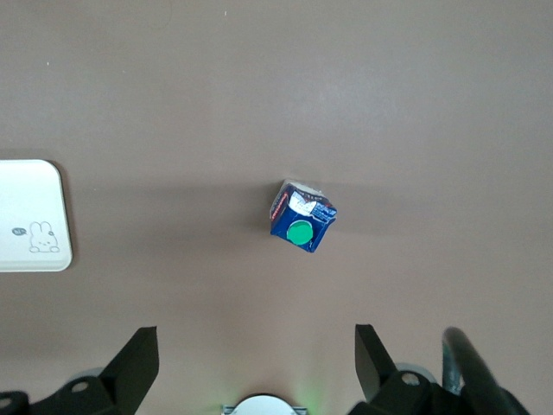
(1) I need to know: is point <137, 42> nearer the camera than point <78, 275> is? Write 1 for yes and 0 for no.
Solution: 1
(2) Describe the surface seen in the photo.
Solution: A plain, smooth greyish-beige surface
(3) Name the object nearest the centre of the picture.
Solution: A small blue carton with a green cap
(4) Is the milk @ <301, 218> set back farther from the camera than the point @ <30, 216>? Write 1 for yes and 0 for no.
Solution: 0
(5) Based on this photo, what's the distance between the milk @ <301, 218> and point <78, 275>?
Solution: Straight line: 19.4 inches.
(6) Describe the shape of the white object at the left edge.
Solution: Its visible part is a flat rectangle with rounded corners.
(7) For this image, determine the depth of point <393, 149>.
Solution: Depth: 23.5 inches.
